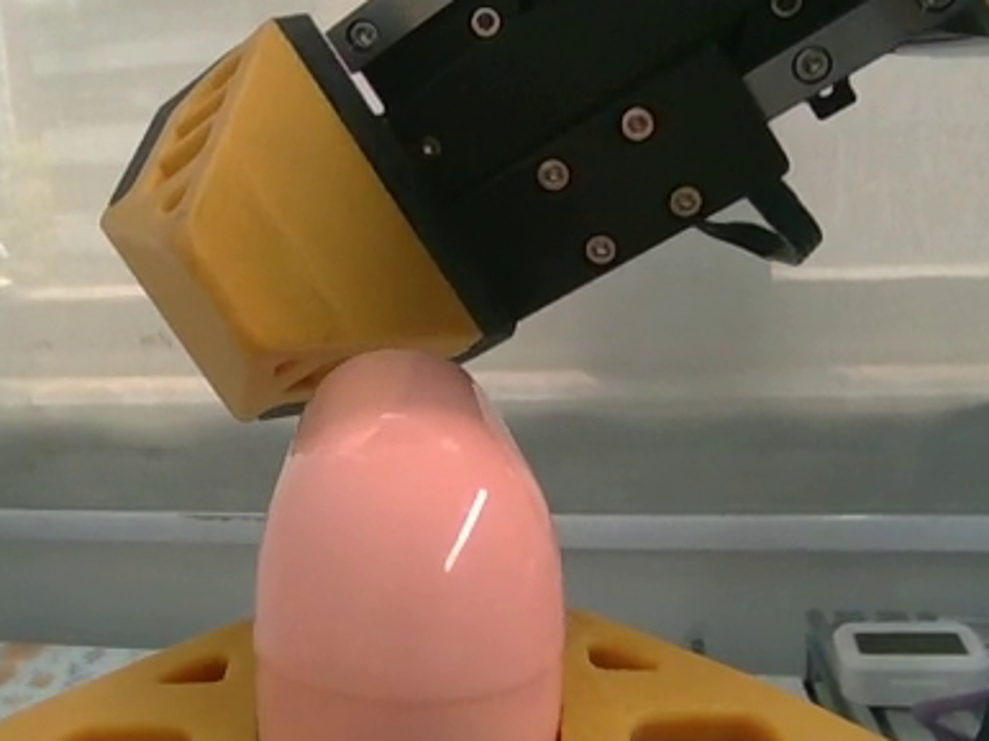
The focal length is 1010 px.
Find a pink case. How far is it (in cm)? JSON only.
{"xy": [411, 616], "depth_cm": 6.1}
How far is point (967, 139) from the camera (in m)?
0.720
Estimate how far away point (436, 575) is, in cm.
6.1
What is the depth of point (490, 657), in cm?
6.1
